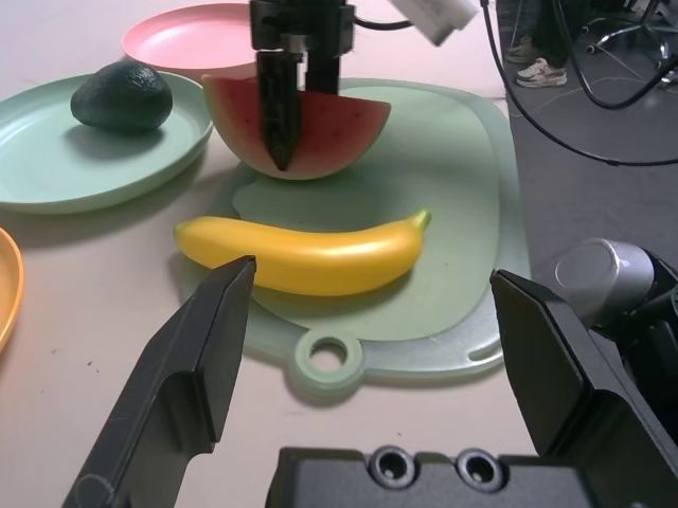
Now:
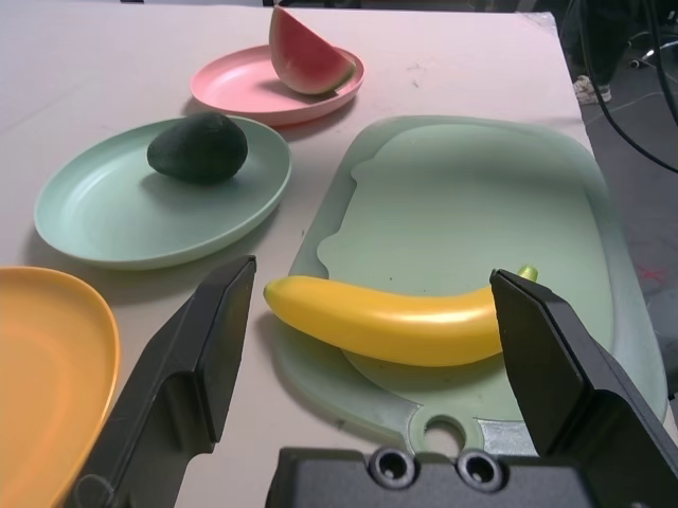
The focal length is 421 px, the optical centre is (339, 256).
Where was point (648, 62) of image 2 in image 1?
[603, 48]
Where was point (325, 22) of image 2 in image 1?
out of view
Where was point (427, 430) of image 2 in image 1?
[315, 351]
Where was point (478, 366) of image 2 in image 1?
[368, 296]
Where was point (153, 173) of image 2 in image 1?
[78, 124]
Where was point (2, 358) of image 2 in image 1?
out of view
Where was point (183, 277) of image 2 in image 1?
[99, 221]
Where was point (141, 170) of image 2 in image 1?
[66, 122]
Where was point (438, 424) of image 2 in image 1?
[325, 346]
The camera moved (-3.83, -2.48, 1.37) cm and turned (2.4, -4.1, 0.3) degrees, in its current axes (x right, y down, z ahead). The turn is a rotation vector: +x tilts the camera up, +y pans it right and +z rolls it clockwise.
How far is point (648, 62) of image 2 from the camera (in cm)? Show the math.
Match in image 1: (603, 48)
Lens distortion: small
Corrected for the turn = (603, 48) rotated by (-2.4, 4.1, -0.3) degrees = (640, 59)
Shift in x = 640 - 648 = -8 px, too small to triangulate
Depth by eye ≈ 215.6 cm
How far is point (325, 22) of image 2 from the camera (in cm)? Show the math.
Match in image 1: out of view, so can't triangulate
Depth by eye ≈ 66.3 cm
